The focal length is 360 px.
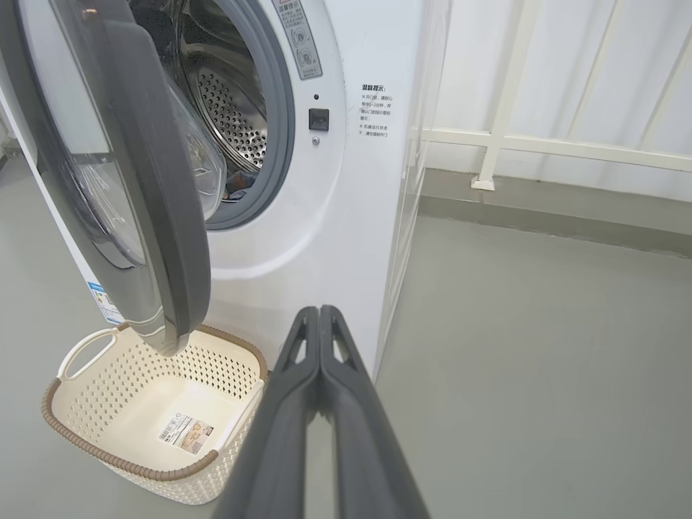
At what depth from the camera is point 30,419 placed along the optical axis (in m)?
0.528

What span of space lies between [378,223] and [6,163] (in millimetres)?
2042

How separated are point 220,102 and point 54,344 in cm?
61.7

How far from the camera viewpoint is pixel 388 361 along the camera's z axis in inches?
26.40

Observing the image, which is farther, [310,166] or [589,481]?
[589,481]

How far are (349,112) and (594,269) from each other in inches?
34.78

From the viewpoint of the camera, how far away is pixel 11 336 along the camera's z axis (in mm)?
666

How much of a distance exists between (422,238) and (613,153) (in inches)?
22.08

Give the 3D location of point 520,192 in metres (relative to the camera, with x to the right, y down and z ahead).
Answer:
(0.531, -0.205, 1.146)

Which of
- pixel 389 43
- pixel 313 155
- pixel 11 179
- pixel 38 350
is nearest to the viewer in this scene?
pixel 389 43

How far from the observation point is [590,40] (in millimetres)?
929

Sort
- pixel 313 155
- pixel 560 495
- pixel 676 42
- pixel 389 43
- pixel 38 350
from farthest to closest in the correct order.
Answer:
pixel 676 42 → pixel 38 350 → pixel 560 495 → pixel 313 155 → pixel 389 43

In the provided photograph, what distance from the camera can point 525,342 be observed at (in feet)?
2.410

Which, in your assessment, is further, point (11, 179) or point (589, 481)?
point (11, 179)

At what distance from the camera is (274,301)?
1.671 feet

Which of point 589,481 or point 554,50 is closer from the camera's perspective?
point 589,481

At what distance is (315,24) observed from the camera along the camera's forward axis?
31.0 cm

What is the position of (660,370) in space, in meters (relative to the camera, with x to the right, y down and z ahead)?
(0.571, 0.203, 0.688)

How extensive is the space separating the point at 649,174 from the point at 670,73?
0.304 m

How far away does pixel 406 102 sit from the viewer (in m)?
0.317

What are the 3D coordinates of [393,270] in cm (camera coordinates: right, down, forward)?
(6.2, 1.5, 48.4)

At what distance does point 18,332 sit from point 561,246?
4.439 ft

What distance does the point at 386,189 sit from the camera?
36.6 cm
